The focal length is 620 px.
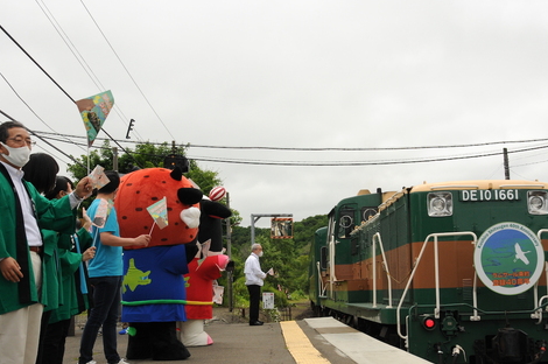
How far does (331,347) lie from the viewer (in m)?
7.97

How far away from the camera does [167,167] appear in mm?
8261

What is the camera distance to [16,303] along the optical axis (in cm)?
383

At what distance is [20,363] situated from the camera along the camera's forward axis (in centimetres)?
381

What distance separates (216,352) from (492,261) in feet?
11.6

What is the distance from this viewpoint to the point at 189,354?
716 cm

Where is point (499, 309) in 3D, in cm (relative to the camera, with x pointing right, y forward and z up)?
(282, 772, -160)

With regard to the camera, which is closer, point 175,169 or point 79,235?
point 79,235

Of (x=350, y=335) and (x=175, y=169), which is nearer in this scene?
(x=175, y=169)

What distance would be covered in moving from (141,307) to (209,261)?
172 centimetres

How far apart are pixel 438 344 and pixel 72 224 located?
456cm

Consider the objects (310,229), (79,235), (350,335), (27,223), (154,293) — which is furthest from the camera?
(310,229)

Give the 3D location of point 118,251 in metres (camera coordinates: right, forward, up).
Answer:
(-1.50, 6.05, -0.67)

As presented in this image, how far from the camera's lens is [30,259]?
4007 millimetres

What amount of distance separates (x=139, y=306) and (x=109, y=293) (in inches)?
39.3

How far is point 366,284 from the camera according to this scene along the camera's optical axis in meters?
11.9

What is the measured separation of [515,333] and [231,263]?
4.27 m

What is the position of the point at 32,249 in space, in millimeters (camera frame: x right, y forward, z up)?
(-1606, 4199, -446)

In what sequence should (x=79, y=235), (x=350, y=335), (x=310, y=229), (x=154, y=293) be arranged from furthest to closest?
1. (x=310, y=229)
2. (x=350, y=335)
3. (x=154, y=293)
4. (x=79, y=235)

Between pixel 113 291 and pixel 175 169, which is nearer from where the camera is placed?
pixel 113 291

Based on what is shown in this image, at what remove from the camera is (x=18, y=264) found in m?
3.87

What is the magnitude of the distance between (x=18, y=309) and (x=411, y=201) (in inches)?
221

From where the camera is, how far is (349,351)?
7.36 m
